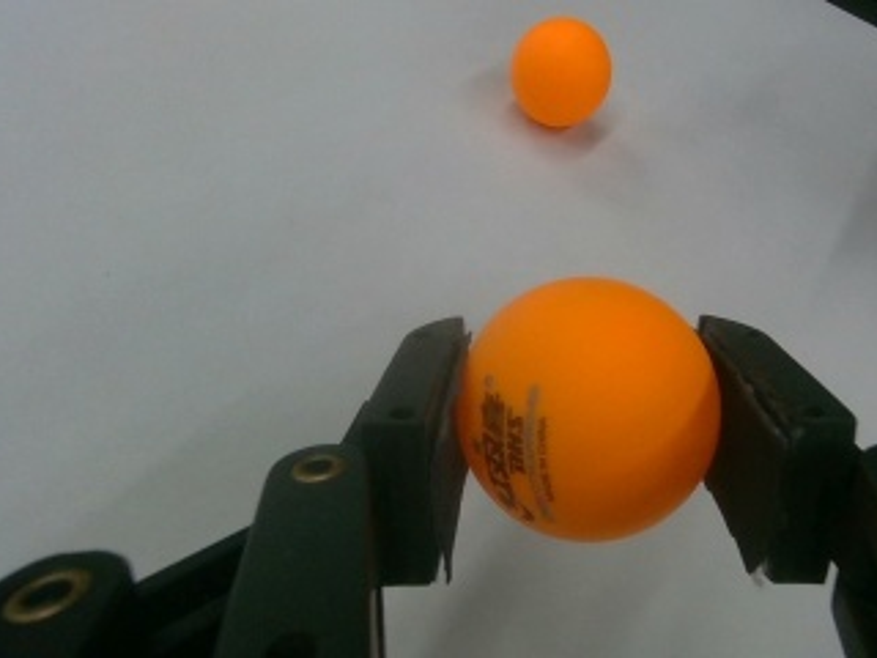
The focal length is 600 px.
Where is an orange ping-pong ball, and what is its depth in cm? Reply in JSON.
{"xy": [590, 401], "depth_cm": 6.7}
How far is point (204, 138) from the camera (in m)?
0.199
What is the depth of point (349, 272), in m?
0.181
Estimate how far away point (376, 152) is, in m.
0.213
